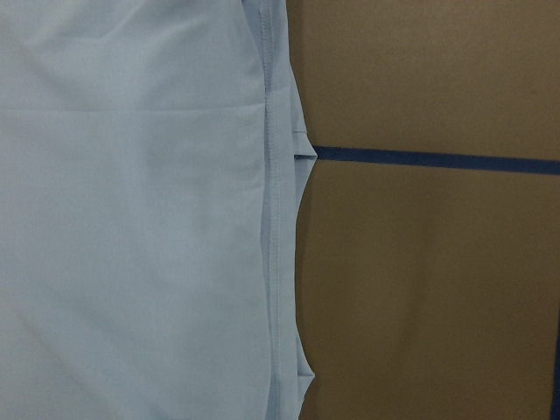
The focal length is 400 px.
By my estimate, pixel [522, 101] is twenty-eight centimetres from the camera.
The distance between the lens and pixel [500, 244] is twenty-eight centimetres.
The estimated distance from pixel [212, 283] to pixel [500, 244] is twenty-one centimetres.
By my estimate, pixel [31, 199] is thirty-two centimetres from the camera.
